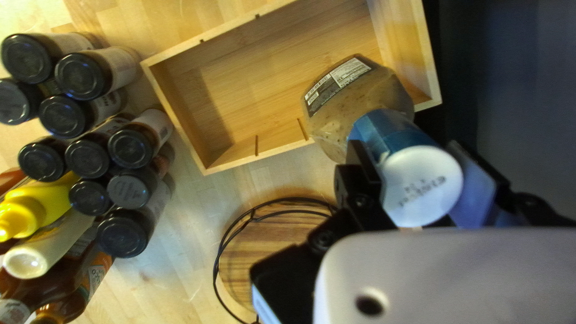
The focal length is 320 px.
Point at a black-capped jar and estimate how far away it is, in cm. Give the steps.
Location: (129, 147)
Edges: (128, 123), (154, 155)
Size in the image = √((154 − 128)² + (155 − 123)²) = 41 px
True size ≈ 4.2 cm
Distance = focal length × true size / size in the image = 320 × 4.2 / 41 = 32.8 cm
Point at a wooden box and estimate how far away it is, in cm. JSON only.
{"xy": [258, 84], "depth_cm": 40.5}
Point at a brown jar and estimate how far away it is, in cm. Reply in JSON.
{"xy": [360, 98], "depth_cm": 20.8}
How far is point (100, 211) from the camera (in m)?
0.346
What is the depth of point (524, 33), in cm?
41.7
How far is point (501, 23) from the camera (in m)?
0.448
